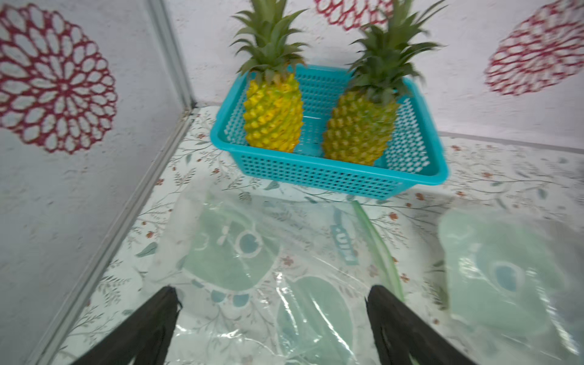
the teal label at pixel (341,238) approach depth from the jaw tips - 19 centimetres.
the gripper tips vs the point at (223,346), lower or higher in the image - Higher.
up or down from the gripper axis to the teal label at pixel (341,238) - Down.
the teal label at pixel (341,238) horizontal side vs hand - Right.
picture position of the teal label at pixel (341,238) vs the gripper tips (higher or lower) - Higher.
